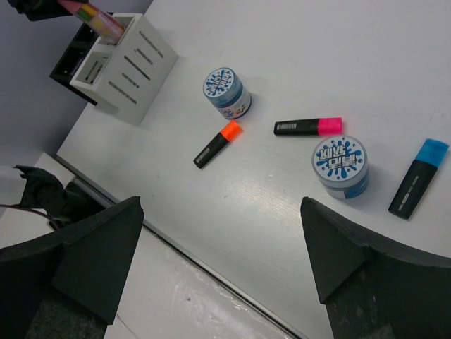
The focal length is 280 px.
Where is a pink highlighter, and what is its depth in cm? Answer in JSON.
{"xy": [323, 126], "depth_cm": 41.2}
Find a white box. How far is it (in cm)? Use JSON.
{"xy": [122, 75], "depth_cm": 56.8}
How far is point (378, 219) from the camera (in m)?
0.349
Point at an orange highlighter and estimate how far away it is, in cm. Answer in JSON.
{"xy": [230, 131], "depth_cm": 49.1}
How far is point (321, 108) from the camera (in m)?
0.442
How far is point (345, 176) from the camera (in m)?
0.319
